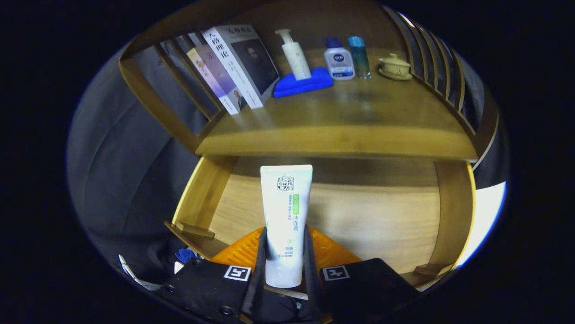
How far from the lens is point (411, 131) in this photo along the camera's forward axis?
0.492 ft

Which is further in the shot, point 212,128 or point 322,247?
point 212,128

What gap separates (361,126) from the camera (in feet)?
0.61

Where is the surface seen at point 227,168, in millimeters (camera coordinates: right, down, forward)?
(-155, 18, 372)

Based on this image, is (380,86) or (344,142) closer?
(344,142)

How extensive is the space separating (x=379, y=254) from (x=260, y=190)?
28.2cm

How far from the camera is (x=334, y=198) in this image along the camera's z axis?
259 mm

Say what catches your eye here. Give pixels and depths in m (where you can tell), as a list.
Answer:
- white pump bottle (295, 56): 0.266 m
- slim blue bottle (359, 56)
- blue cap (333, 42)
- open drawer (372, 218): 0.208 m
- white tube (284, 218): 0.115 m
- folded blue cloth (303, 82): 0.289 m

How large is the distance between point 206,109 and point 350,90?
333 mm

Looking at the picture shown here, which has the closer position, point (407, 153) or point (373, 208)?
point (407, 153)

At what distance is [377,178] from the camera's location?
246 mm

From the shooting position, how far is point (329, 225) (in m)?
0.23

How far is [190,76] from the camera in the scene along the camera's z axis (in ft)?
0.82

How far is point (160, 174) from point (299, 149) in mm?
864

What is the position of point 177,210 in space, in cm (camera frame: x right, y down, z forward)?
(-22.9, 11.0, 23.7)

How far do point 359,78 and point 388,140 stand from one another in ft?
0.80

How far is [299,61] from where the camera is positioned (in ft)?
0.91

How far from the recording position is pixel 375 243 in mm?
179
